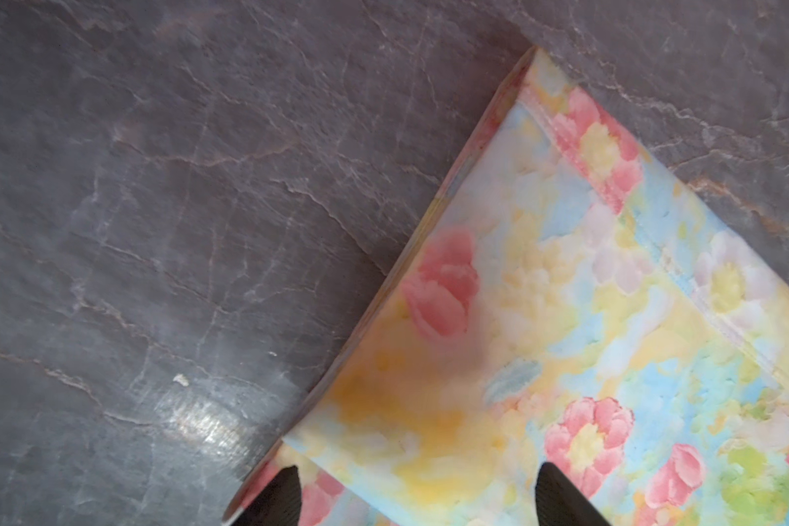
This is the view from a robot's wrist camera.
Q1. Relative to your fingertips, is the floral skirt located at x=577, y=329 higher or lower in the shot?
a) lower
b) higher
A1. b

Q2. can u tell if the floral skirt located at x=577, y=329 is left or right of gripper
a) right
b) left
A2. a

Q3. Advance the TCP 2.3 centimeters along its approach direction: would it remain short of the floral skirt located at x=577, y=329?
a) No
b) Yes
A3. b

